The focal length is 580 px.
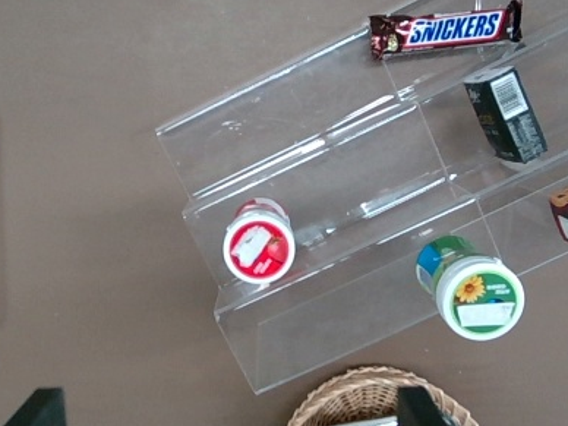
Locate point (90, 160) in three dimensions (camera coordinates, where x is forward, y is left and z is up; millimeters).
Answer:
(576, 194, 53)

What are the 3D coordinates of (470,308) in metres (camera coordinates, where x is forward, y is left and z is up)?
(0.360, -0.114, -0.058)

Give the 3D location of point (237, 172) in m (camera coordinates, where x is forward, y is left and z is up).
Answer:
(0.573, 0.046, 0.041)

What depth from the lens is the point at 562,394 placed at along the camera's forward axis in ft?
2.056

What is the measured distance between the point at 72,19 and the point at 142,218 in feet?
0.669

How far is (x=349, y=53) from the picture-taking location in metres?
0.551

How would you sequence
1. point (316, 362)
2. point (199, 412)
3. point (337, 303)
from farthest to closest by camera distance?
point (199, 412)
point (337, 303)
point (316, 362)

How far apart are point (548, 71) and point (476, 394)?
0.339 m

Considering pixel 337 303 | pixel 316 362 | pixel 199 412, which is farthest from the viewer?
pixel 199 412

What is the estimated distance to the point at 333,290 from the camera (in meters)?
0.585

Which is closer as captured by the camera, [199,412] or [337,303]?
[337,303]

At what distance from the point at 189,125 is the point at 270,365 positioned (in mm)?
239

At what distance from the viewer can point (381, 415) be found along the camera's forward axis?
621mm

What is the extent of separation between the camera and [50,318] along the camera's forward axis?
2.001ft

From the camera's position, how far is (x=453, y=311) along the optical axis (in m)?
0.363

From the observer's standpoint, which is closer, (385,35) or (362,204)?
(385,35)

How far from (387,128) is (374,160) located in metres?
0.034

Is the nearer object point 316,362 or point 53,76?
point 316,362

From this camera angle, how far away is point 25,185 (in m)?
0.582

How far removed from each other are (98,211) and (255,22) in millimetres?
245

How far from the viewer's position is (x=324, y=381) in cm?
62.3

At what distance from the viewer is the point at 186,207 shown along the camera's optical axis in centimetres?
57.9

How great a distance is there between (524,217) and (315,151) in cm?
19.8
